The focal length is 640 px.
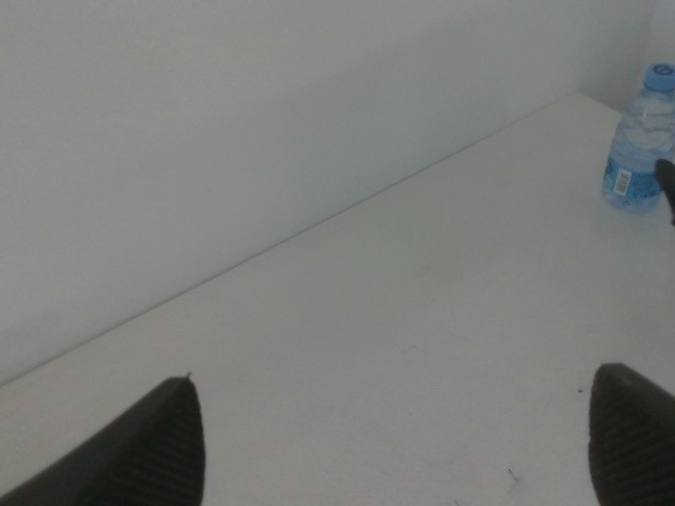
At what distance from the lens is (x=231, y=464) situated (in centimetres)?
55.2

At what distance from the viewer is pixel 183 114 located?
575 mm

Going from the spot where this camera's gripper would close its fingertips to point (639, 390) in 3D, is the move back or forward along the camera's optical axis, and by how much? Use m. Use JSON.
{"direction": "back", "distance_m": 0.019}

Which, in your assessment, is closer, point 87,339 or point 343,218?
point 87,339

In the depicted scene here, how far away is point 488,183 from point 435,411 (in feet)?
1.076

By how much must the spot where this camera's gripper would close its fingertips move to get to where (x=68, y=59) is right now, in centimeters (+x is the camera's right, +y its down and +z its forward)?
(-21.2, -17.6, 37.4)

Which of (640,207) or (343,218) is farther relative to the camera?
(343,218)

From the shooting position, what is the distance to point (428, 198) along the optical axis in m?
0.779

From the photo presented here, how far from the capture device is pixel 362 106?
691mm

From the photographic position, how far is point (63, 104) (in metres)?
0.513

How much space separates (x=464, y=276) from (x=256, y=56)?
1.008 ft

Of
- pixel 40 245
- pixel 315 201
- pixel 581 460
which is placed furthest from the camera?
pixel 315 201

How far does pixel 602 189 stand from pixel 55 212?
58.3cm

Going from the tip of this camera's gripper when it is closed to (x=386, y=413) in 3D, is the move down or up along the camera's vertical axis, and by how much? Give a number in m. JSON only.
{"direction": "down", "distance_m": 0.113}

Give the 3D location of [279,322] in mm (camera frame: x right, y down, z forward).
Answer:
(-60, 72, 659)

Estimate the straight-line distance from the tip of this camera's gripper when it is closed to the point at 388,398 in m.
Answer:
0.476

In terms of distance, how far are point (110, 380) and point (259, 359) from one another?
0.144 meters

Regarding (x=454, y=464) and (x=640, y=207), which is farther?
(x=640, y=207)

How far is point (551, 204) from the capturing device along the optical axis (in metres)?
0.736

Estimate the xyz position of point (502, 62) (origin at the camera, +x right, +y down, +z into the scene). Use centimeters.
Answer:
(20.4, -23.5, 77.8)

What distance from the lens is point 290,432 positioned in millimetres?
567

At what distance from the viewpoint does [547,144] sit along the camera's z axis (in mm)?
819

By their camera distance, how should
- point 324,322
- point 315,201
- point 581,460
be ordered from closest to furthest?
point 581,460
point 324,322
point 315,201

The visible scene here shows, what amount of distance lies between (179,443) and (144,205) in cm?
53.2

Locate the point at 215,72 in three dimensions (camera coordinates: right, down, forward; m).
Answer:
(-0.106, -0.159, 0.569)

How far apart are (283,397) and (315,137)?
0.273 metres

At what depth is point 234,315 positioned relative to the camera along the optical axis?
26.48 inches
